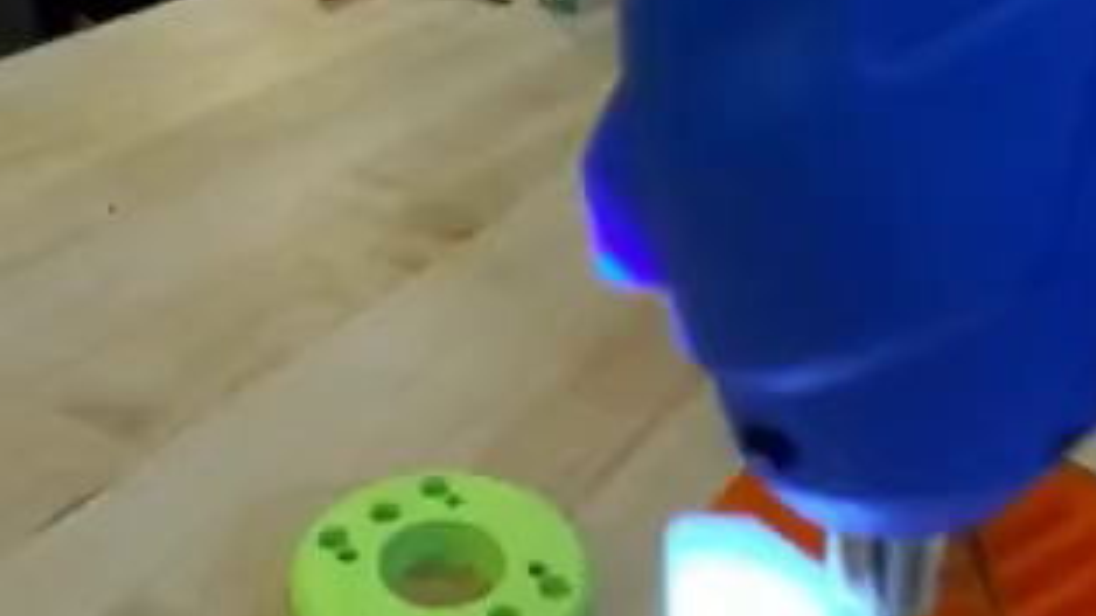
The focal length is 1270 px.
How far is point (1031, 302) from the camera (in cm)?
9.7
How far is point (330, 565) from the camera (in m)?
0.378
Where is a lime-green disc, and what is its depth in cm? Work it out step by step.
Location: (439, 561)
Edge pixels: (292, 595), (586, 595)
Apparent size = 586 - 292 = 294 px
Physical size ~ 8.5 cm
Depth = focal length * physical size / apparent size = 1270 * 8.5 / 294 = 36.7 cm
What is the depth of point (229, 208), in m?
0.590
